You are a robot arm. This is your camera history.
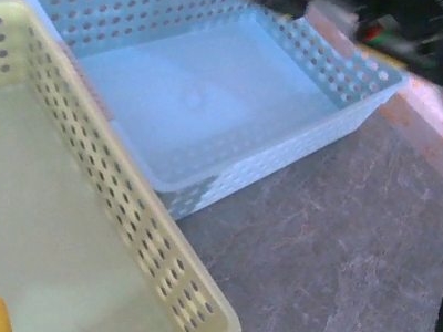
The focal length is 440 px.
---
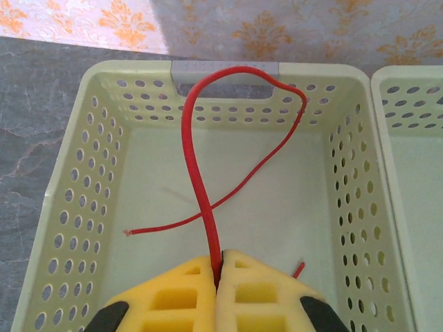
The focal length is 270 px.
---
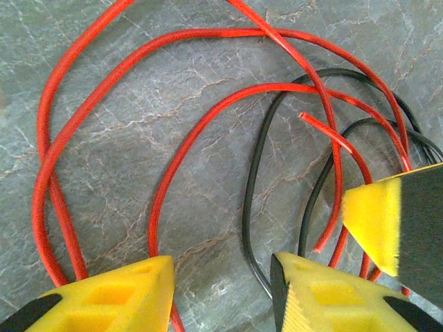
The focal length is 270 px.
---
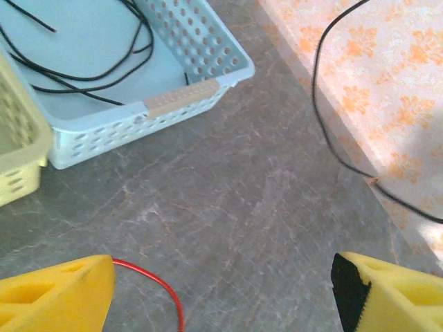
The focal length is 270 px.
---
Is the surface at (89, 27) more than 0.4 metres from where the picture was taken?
No.
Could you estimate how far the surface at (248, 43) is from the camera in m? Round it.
0.46 metres.
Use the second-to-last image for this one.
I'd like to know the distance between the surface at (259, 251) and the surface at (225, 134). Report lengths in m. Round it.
0.05 metres.
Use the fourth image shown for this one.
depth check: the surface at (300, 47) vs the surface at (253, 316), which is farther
The surface at (300, 47).
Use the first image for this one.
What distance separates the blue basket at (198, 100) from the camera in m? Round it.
0.43 metres.
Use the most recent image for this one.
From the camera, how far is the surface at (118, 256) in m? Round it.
0.22 metres.
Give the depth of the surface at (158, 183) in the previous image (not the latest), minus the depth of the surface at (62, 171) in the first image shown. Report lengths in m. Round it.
-0.24 metres.
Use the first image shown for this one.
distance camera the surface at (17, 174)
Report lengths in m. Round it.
0.33 metres.
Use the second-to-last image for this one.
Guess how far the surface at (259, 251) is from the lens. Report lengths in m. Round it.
0.12 metres.
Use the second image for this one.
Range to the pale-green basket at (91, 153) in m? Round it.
0.20 metres.
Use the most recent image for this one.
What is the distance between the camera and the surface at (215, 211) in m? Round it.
0.28 metres.
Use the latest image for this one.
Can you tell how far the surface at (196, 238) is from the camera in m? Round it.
0.26 metres.
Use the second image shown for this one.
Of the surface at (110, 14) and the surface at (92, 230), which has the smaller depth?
The surface at (92, 230).
